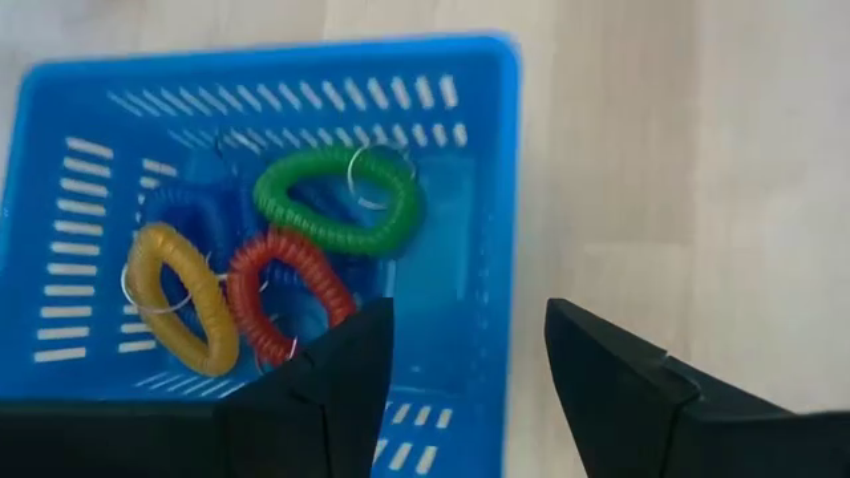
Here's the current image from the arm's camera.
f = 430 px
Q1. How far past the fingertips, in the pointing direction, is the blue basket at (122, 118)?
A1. The blue basket: 59 millimetres.

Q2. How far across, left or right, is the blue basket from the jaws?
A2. Maybe 119 millimetres left.

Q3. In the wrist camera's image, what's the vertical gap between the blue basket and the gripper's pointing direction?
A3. 45 millimetres up in the tool frame.

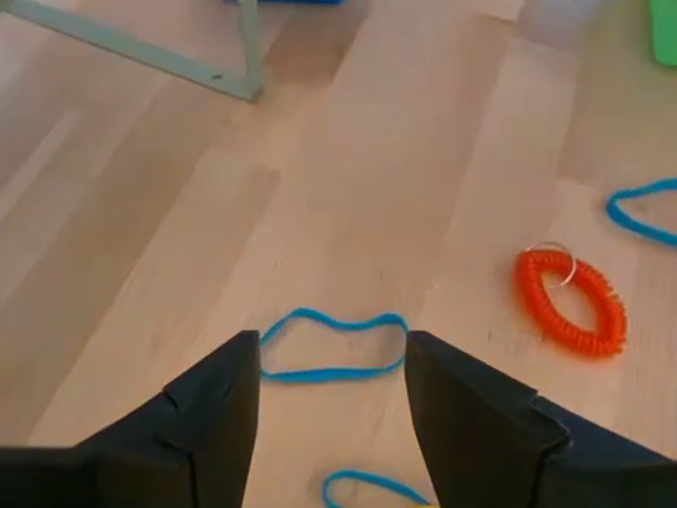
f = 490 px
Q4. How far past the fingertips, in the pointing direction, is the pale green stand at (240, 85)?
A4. The pale green stand at (240, 85): 227 millimetres.

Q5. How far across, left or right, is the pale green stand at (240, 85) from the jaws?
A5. Maybe 40 millimetres left.

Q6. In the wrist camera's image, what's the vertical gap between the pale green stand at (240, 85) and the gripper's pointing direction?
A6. 59 millimetres up in the tool frame.

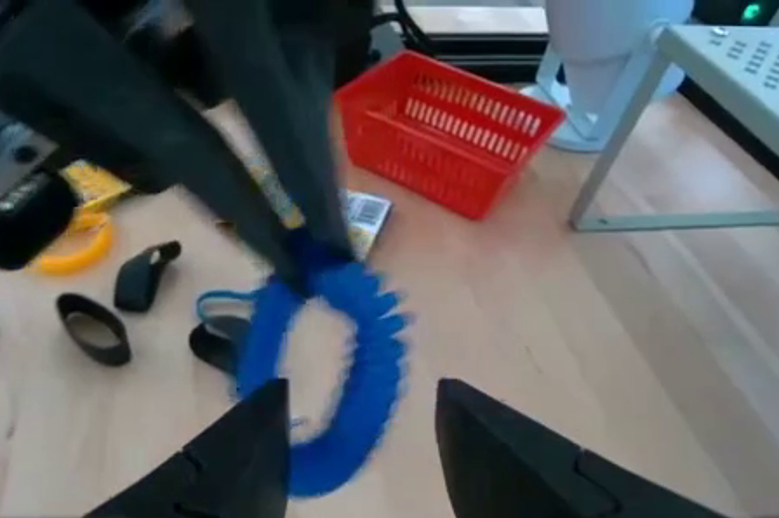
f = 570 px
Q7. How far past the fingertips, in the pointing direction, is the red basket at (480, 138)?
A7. The red basket: 412 millimetres.

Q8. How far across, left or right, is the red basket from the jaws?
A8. Maybe 129 millimetres right.

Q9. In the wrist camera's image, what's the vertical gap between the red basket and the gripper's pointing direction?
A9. 23 millimetres up in the tool frame.

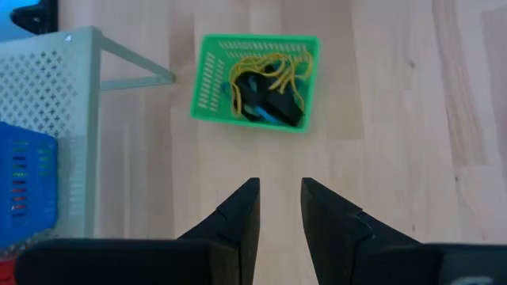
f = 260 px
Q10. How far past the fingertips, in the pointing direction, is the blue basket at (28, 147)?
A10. The blue basket: 120 millimetres.

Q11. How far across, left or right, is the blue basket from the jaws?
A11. Maybe 219 millimetres left.

